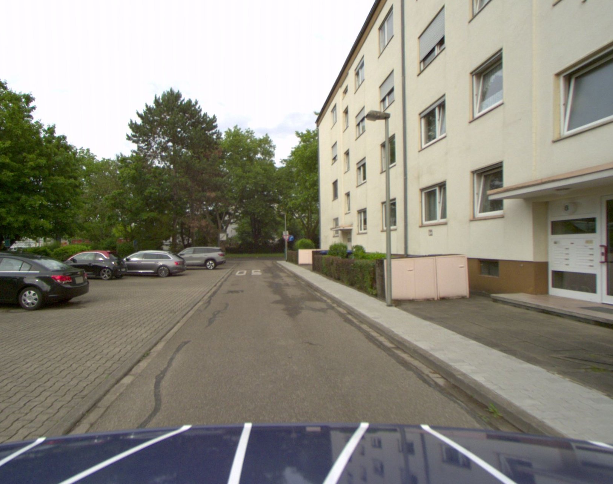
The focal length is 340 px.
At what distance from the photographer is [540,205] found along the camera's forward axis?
8.32m

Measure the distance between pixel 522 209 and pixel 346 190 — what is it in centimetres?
1547

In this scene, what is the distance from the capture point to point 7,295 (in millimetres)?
7802

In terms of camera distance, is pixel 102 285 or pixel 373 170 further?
pixel 373 170

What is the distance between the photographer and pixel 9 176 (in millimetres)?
13552

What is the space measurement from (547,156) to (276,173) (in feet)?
141

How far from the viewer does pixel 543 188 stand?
7.16 m

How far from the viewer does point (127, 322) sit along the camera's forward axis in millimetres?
7308

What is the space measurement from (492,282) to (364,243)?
10.2 metres

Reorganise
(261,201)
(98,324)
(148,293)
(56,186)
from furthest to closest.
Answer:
(261,201) > (56,186) > (148,293) > (98,324)

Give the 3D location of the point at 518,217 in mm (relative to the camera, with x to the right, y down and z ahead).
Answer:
(4717, -546, 8943)

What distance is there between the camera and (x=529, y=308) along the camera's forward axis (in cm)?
773

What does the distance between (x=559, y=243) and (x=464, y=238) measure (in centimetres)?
273

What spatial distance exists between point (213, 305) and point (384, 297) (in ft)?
15.2

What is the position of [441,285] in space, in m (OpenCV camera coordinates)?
(3.17, 1.10, 9.15)

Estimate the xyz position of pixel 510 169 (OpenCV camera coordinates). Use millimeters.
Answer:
(4637, -1699, 9156)

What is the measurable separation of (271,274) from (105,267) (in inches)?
344

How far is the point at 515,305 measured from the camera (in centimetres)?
805

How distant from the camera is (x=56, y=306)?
9338 mm

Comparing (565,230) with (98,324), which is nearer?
(98,324)

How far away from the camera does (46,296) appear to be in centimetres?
800

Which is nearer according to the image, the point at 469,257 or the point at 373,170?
the point at 469,257

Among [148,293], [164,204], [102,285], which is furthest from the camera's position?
[164,204]
